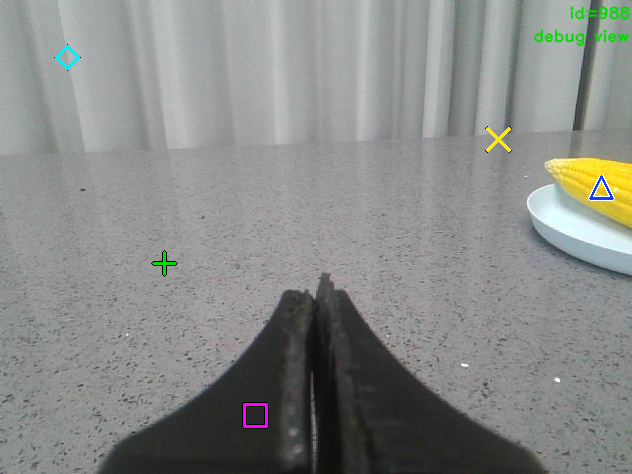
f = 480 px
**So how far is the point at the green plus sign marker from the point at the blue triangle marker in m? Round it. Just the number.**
0.36

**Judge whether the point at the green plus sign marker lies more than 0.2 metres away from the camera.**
yep

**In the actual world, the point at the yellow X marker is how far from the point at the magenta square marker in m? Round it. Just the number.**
0.75

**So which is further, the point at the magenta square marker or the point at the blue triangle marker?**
point at the blue triangle marker

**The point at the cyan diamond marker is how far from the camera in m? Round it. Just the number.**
0.71

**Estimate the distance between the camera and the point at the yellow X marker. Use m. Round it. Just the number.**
0.74

